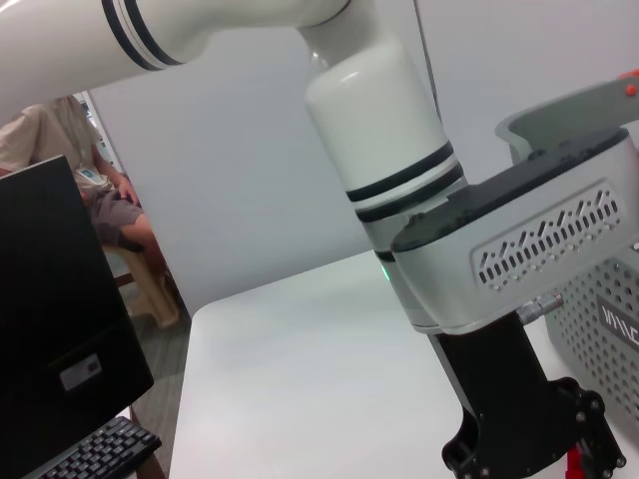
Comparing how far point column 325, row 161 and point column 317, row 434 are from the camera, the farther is point column 325, row 161.
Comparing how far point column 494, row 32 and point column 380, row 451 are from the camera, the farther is point column 494, row 32.
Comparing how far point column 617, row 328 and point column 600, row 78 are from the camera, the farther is point column 600, row 78.
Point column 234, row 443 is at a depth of 20.4 inches.
